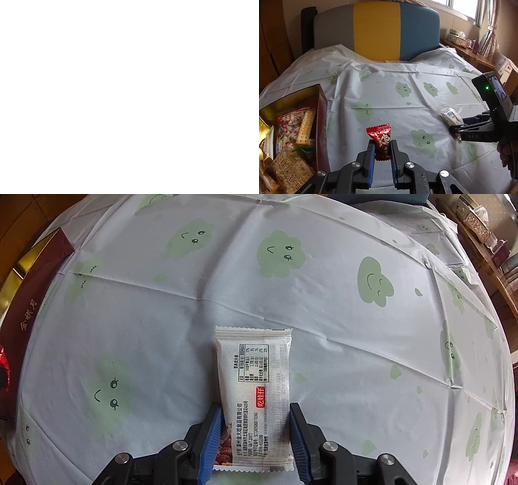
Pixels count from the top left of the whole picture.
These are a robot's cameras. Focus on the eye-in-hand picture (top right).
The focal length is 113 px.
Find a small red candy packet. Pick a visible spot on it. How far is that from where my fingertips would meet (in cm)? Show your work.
Where the fingertips would meet: at (381, 142), depth ≈ 13.1 cm
Small red candy packet: at (380, 141), depth ≈ 10.8 cm
Forward = object depth − fingertip depth = 10.8 − 13.1 = -2.3 cm
Right of the fingertips ≈ 0.0 cm
Down from the fingertips ≈ -0.7 cm
Straight-line distance = √(forward² + right² + down²) = √((-2.3)² + 0.0² + (-0.7)²) = 2.4 cm
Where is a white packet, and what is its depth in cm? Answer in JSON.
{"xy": [450, 116], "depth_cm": 23.7}
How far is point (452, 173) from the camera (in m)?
0.157
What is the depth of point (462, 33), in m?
0.725
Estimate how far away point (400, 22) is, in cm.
66.7
